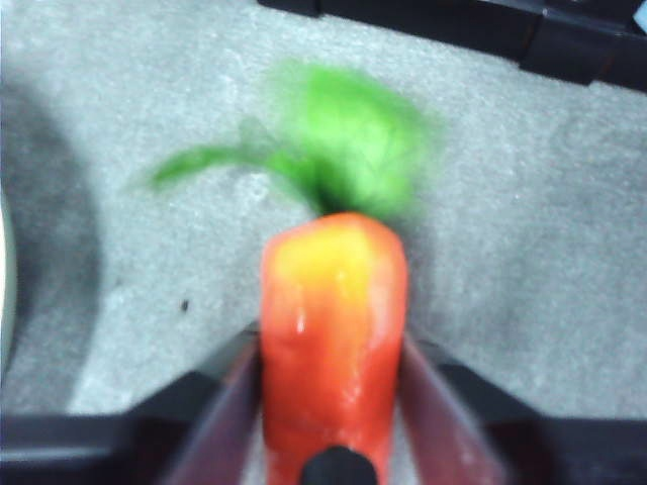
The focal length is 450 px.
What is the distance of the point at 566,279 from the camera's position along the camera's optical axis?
141mm

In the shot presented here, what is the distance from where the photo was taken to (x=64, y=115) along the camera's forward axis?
171mm

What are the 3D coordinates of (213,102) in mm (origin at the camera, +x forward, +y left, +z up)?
(166, 43, 50)

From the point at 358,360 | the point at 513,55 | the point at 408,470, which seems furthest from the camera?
the point at 513,55

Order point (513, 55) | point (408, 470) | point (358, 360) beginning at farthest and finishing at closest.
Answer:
point (513, 55), point (408, 470), point (358, 360)

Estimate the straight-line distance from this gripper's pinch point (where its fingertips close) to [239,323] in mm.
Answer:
32

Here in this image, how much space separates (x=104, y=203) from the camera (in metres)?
0.161

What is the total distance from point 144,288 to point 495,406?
115mm

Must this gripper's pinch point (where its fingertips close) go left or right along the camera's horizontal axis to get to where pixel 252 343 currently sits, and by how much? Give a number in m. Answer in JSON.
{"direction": "left", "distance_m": 0.020}

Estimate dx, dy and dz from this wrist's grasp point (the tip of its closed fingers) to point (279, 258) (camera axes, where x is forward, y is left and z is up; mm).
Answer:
(-21, 13, 22)

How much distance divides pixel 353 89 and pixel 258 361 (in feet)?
0.271

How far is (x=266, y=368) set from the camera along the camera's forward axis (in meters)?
0.110

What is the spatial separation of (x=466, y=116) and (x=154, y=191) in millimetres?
111

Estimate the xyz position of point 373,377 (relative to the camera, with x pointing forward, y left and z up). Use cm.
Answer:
(10.4, -1.0, -3.1)

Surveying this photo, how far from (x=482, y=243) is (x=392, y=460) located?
0.234 feet

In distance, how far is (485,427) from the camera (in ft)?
0.255

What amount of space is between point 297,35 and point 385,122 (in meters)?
0.062

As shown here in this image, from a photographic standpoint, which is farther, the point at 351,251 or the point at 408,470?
the point at 408,470

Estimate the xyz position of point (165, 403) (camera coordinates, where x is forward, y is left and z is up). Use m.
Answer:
(0.084, 0.030, -0.030)

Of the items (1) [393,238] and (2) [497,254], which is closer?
(1) [393,238]

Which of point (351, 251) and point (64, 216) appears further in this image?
point (64, 216)

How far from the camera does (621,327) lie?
0.447 ft

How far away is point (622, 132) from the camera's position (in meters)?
0.150

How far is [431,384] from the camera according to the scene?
0.099 m

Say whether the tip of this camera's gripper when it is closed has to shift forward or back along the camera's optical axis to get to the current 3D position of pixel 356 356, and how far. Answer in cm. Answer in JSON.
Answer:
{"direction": "back", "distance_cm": 3.1}

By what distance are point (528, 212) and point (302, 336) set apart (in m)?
0.088

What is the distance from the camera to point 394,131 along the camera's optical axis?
13.4cm
